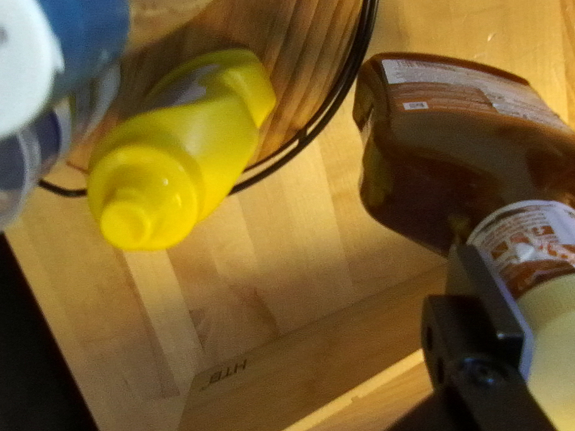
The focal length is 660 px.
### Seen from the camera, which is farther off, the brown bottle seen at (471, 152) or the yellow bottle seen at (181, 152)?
yellow bottle

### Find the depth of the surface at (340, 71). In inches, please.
13.9

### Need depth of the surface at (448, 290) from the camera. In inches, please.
6.2

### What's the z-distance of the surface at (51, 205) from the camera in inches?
16.7

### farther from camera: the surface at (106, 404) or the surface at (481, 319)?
surface at (106, 404)

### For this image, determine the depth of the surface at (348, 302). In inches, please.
17.2

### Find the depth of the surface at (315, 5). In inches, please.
13.3

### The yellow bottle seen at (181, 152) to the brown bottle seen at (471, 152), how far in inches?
4.1

